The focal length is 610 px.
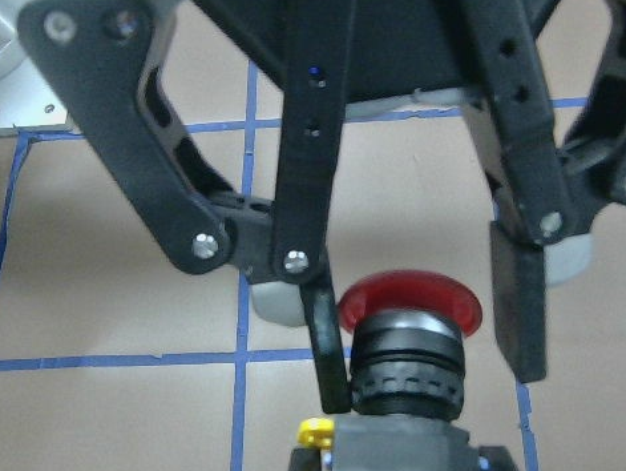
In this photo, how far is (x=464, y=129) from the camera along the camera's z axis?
59.8 cm

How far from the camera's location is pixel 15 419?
0.549 m

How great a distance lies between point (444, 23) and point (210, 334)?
1.547ft

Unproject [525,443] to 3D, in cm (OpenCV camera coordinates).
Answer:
(17.0, 16.6, 47.4)

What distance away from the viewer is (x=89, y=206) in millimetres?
626

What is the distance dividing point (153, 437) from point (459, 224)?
1.069ft

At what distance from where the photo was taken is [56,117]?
661 mm

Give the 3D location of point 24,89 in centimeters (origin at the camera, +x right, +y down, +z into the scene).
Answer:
(-30.5, -15.4, 68.1)

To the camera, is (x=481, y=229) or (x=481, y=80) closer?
(x=481, y=80)

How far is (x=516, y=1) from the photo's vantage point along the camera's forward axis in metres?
0.108

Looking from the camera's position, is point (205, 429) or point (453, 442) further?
point (205, 429)

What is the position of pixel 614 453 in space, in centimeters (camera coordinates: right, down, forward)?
(23.7, 17.1, 46.1)

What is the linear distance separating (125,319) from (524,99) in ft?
1.680

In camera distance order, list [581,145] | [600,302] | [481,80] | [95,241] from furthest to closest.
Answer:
[95,241] → [600,302] → [581,145] → [481,80]

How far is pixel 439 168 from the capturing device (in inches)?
23.05

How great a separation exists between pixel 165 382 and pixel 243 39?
0.473 m

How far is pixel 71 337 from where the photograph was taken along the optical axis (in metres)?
0.572

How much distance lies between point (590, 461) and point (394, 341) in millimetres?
393

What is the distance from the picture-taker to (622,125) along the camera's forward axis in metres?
0.125

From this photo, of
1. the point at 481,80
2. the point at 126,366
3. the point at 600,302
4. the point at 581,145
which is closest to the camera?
the point at 481,80

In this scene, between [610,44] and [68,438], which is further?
[68,438]

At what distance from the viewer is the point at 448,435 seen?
0.463ft

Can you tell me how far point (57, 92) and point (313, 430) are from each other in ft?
0.309
